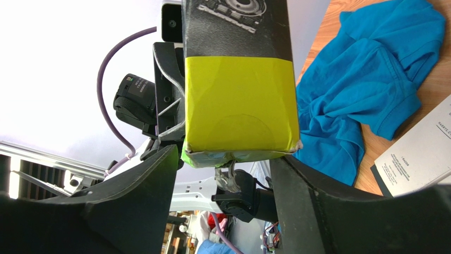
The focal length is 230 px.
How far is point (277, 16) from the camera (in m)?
0.11
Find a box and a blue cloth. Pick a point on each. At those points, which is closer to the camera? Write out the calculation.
Box: pixel (243, 124), depth ≈ 10.1 cm
Blue cloth: pixel (364, 77), depth ≈ 33.2 cm
Comparison: 10.1 < 33.2
Closer to the camera: box
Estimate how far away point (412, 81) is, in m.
0.27
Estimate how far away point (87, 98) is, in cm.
71.9
